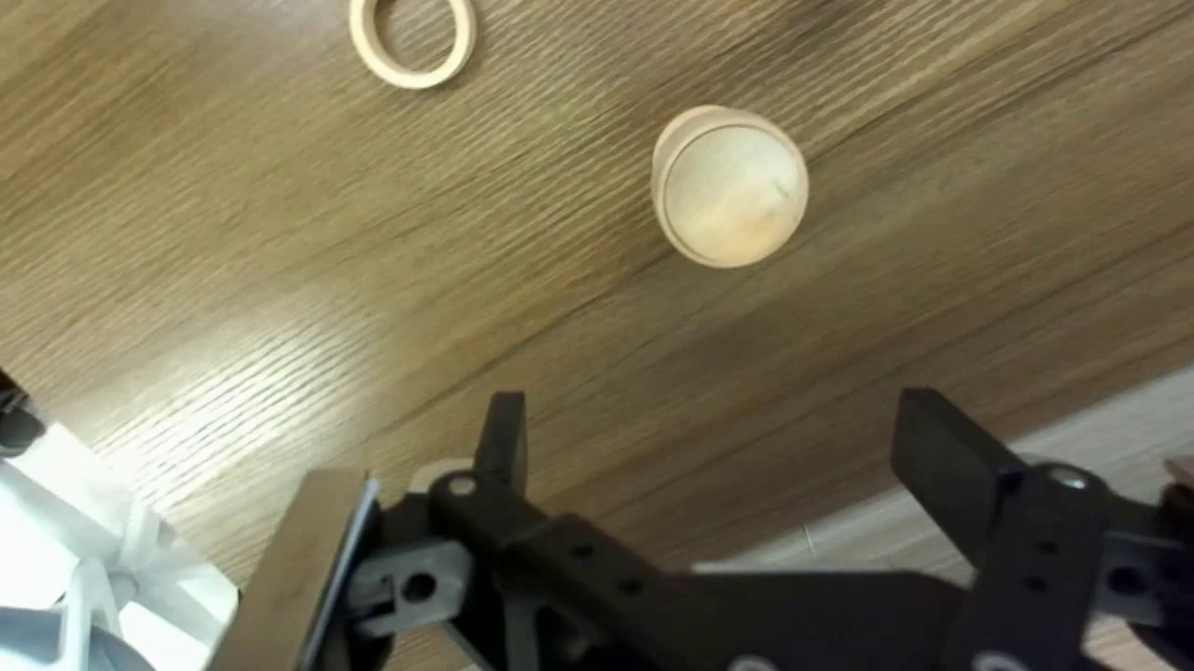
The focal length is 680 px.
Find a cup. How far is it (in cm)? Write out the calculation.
Pixel: (728, 161)
Endpoints: (725, 267), (733, 109)
Apparent size = √((733 - 725)² + (267 - 109)²) = 158 px
Physical size ≈ 4.9 cm
Depth = focal length · physical size / apparent size = 680 · 4.9 / 158 = 21.1 cm
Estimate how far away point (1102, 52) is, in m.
0.247
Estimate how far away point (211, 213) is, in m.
0.283
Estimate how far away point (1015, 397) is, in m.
0.309
